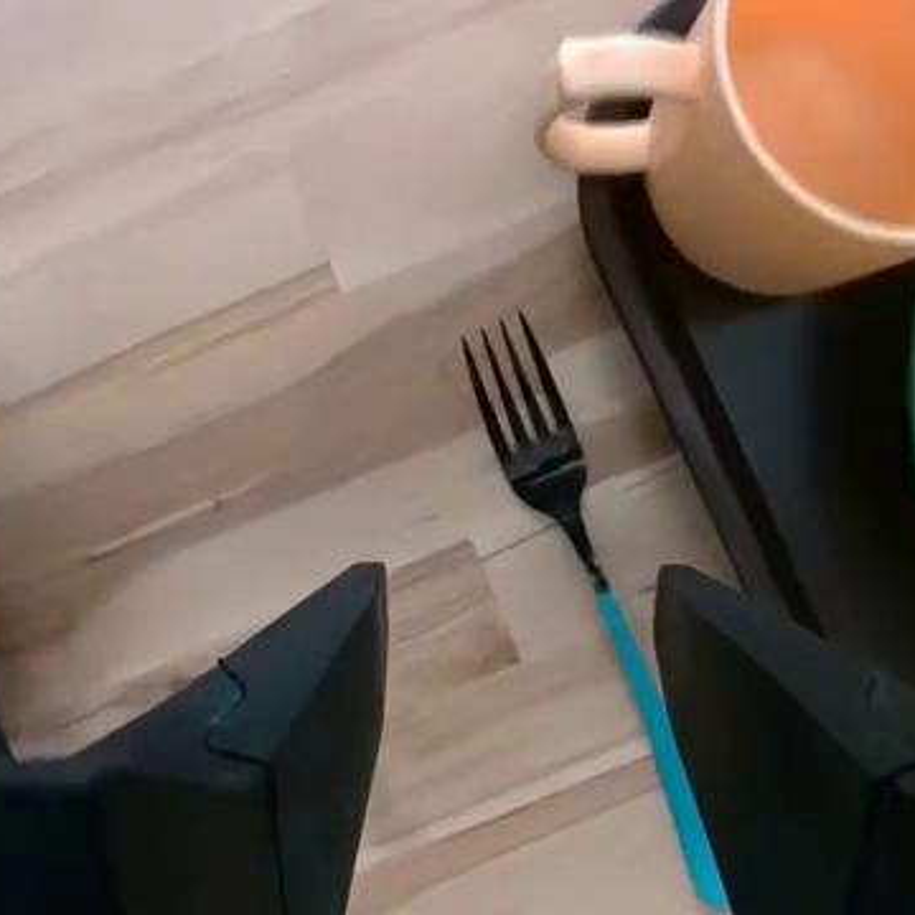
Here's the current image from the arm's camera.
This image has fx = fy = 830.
Is there more horizontal room between the cup and the left edge of the photo than between it and the right edge?
Answer:
Yes
Is the left half of the image free of the cup?
Answer:
Yes
